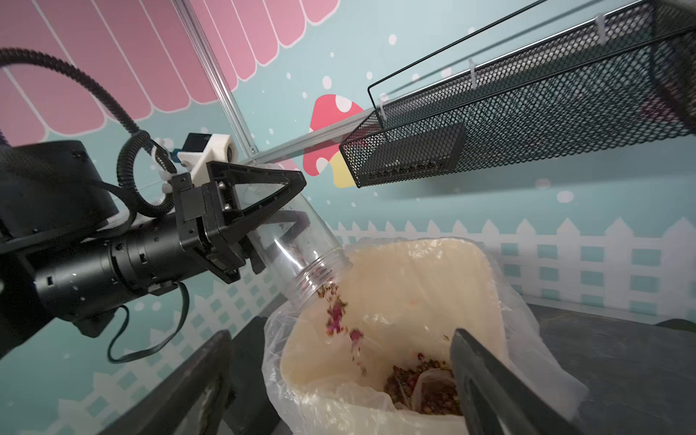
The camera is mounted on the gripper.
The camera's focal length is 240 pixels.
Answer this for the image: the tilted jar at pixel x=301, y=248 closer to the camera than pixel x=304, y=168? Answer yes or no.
yes
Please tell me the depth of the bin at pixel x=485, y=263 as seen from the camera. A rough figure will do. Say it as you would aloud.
ten inches
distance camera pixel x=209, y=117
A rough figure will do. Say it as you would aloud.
thirty-one inches
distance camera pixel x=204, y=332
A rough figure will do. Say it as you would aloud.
twenty-nine inches
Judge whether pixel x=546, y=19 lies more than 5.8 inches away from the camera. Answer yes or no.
yes
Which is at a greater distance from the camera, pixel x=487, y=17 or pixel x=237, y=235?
pixel x=487, y=17
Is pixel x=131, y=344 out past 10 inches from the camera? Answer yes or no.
yes
